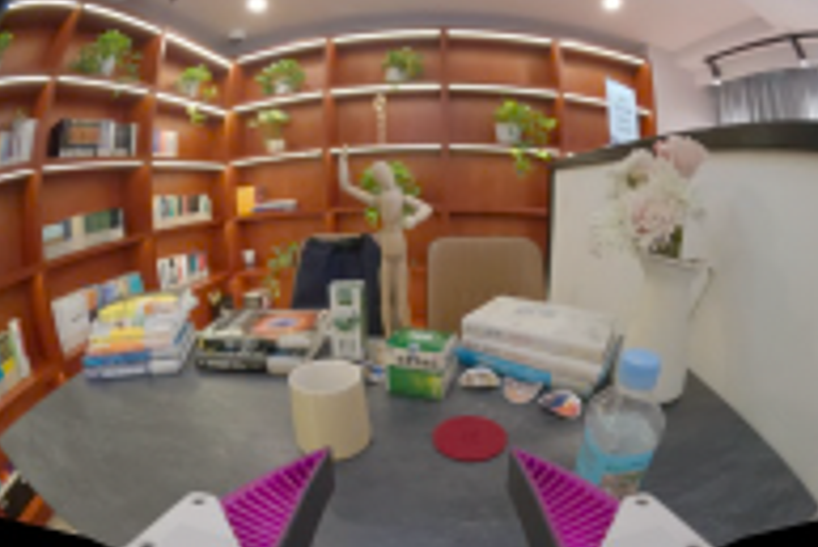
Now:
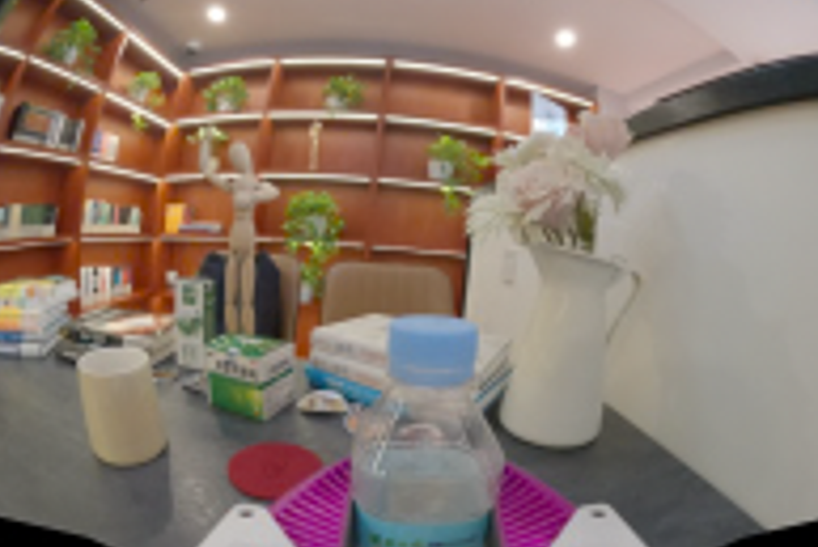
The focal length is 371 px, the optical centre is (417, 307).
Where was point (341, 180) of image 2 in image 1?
[412, 149]
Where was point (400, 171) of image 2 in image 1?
[468, 137]
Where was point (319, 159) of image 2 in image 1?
[387, 130]
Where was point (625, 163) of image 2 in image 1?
[701, 173]
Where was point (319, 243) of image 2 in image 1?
hidden
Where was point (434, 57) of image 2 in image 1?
[486, 23]
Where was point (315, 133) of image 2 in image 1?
[380, 107]
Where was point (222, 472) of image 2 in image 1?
[430, 448]
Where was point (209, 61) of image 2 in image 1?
[257, 47]
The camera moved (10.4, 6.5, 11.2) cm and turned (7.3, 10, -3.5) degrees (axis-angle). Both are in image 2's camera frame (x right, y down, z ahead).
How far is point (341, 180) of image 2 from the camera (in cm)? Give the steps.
Same point in image 1: (412, 149)
Lens distortion: too large to triangulate
Estimated depth ≈ 231.4 cm
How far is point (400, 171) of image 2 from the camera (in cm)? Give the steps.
Same point in image 1: (468, 137)
Lens distortion: too large to triangulate
Estimated depth ≈ 241.0 cm
